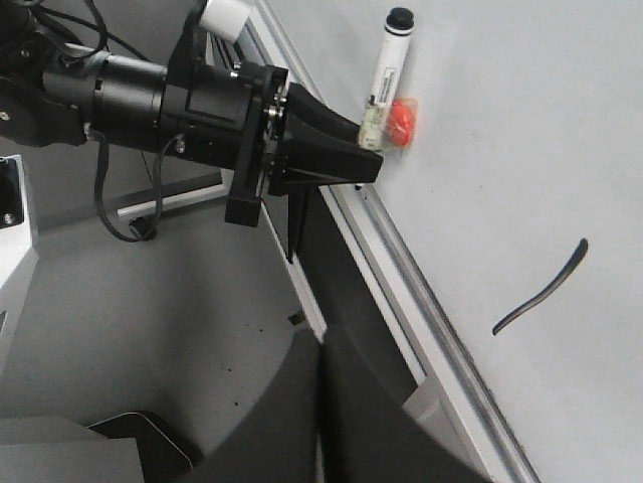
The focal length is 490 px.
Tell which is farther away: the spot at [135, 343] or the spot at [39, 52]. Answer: The spot at [135, 343]
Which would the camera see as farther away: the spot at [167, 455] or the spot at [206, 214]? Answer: The spot at [206, 214]
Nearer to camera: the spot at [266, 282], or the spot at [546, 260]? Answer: The spot at [546, 260]
